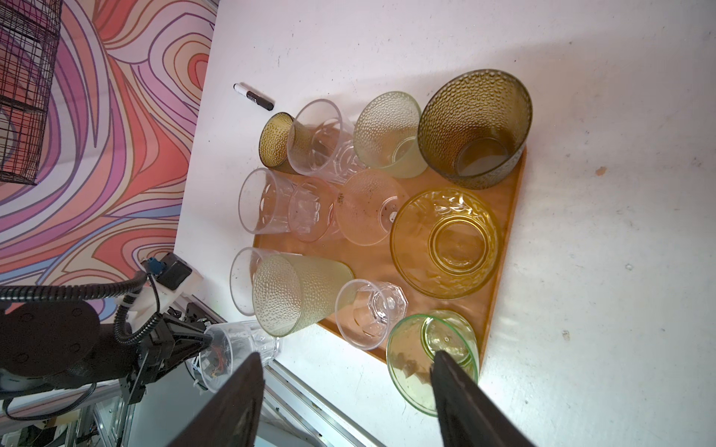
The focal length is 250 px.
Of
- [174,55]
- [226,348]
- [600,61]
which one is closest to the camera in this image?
[600,61]

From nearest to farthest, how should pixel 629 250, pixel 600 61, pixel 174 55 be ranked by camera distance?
pixel 629 250
pixel 600 61
pixel 174 55

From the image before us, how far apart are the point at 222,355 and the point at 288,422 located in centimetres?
14.5

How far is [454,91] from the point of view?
203mm

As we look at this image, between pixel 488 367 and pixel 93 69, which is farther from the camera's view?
pixel 93 69

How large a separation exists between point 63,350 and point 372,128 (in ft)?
1.10

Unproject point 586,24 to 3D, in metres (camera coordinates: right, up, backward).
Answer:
(0.224, 0.171, -0.231)

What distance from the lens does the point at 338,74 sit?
1.306ft

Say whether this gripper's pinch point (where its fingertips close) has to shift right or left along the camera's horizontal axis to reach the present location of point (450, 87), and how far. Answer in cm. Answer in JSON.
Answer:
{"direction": "right", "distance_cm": 8.6}

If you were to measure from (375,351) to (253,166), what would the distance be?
387 mm

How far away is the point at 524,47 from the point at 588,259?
203 mm

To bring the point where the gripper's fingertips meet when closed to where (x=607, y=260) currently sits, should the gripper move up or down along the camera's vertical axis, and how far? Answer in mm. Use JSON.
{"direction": "up", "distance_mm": 21}

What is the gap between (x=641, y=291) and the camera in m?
0.20

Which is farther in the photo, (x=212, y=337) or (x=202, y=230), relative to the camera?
(x=202, y=230)

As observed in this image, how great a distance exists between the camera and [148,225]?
0.68 meters

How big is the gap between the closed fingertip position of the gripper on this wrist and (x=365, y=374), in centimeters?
26.4

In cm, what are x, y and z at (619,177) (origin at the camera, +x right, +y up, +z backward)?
(23.0, 3.5, -20.8)

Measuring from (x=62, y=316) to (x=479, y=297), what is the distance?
1.229ft

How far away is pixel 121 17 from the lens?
56.8 centimetres

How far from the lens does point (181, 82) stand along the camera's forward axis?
0.67 metres

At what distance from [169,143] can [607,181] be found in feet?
2.79

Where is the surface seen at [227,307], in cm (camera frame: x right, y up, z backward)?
(-23.4, -16.1, -50.7)

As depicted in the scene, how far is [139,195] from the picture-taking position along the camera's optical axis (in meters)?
0.65

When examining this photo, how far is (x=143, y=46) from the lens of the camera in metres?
0.60

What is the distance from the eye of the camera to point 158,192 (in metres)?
0.68

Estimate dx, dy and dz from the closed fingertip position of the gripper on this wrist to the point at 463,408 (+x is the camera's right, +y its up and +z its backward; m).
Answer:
(0.035, 0.002, 0.025)

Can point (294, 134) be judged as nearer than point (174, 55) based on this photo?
Yes
